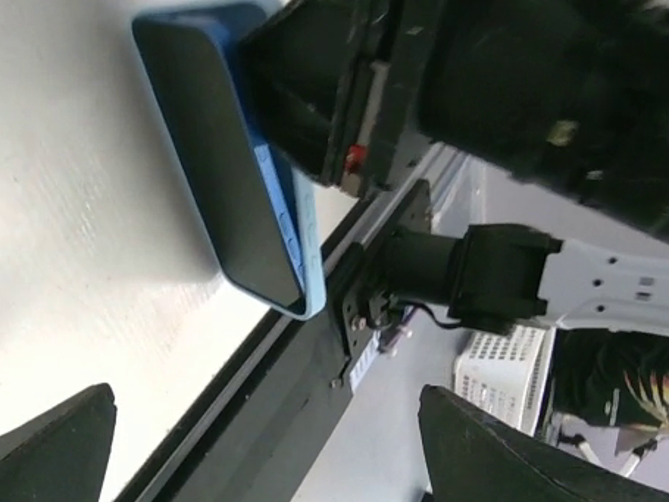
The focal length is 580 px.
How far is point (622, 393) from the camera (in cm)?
177.0
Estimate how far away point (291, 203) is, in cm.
25.2
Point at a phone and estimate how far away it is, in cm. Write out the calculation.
Pixel: (255, 199)
Endpoints: (198, 6), (269, 303)
Apparent size = sqrt((269 - 198)^2 + (303 - 6)^2) = 305 px
Actual size ≈ 14.6 cm
Distance from the camera = focal length * actual size / apparent size = 580 * 14.6 / 305 = 27.8 cm
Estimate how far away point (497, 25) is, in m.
0.158
